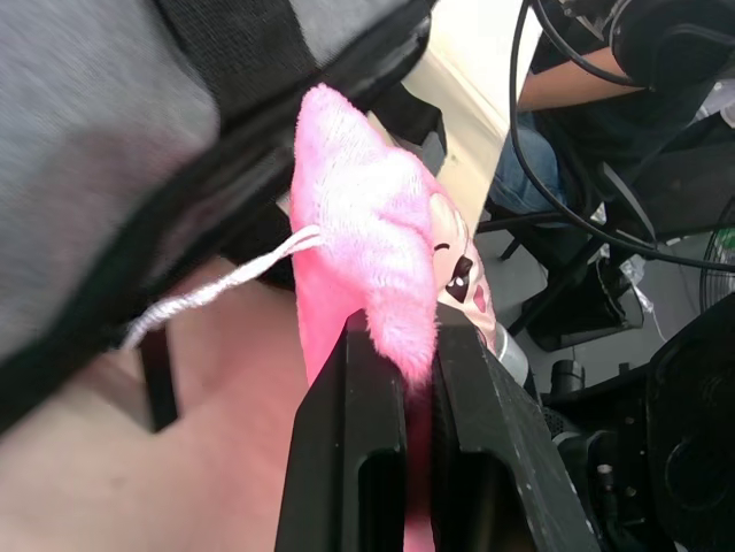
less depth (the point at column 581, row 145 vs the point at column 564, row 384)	point at column 564, row 384
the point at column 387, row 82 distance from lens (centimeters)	23.6
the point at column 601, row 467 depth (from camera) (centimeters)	24.7
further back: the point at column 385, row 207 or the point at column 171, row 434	point at column 171, row 434
